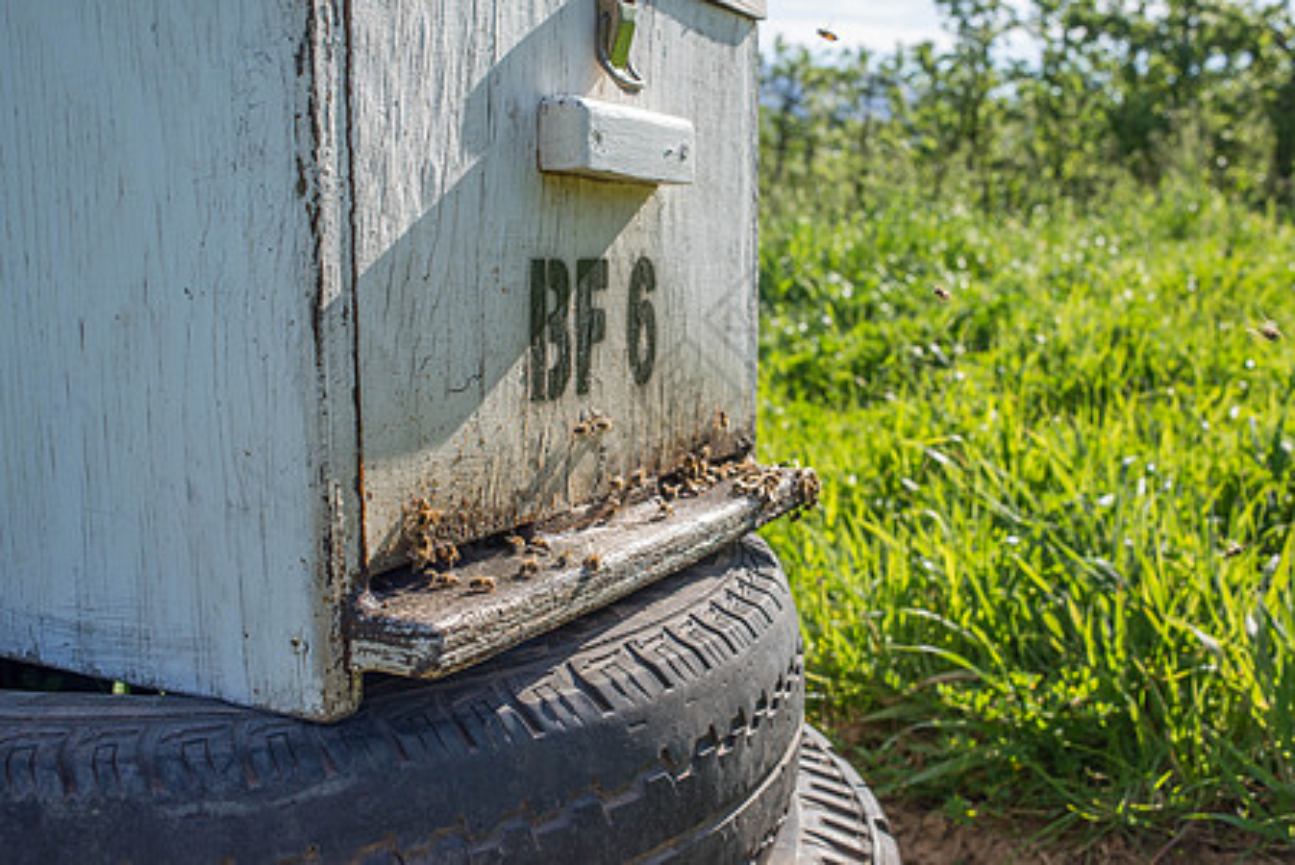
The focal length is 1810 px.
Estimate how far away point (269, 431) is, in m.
1.131
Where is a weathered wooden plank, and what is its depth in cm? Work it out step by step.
Location: (558, 580)
Opposite edges: (356, 655), (817, 482)
Span in the image = √((817 − 356)² + (655 − 482)²) = 492 px
Real span ≈ 33.0 cm
Distance from the camera = focal length × real span / span in the image = 1810 × 33.0 / 492 = 121.4 cm
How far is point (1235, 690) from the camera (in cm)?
176.5
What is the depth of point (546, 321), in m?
1.302
